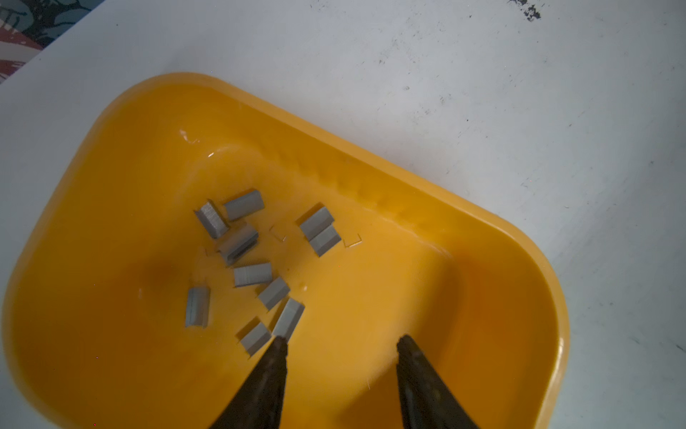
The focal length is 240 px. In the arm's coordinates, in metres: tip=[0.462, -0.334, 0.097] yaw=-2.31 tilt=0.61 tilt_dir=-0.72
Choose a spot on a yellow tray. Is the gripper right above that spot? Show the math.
Yellow tray: pixel (444, 276)
Going straight down, the gripper lands at: (341, 303)
Offset right in the image ~ 0.072 m
Offset up in the image ~ 0.017 m
Image right, in the arm's axes = (cos(yaw), sin(yaw)) = (cos(-2.31), sin(-2.31)) = (-0.674, -0.739)
Image up, in the arm's axes = (-sin(yaw), cos(yaw)) = (0.739, -0.674)
Move = offset right * image right + offset up * image up = 0.072 * (-0.674, -0.739) + 0.017 * (0.739, -0.674) = (-0.036, -0.065) m
New position = tip + move = (0.462, -0.334) + (-0.036, -0.065) = (0.426, -0.399) m
Distance to move = sqrt((-0.036)**2 + (-0.065)**2) = 0.074 m
Lined up (within 0.02 m)? 0.074 >= 0.02, so no
